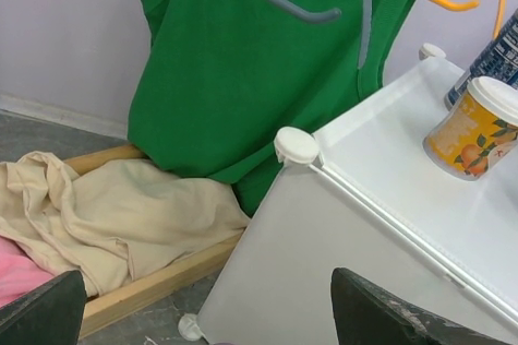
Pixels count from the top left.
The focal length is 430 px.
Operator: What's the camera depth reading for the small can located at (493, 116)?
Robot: roughly 36.0 cm
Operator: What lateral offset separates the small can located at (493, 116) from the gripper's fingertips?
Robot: 24.4 cm right
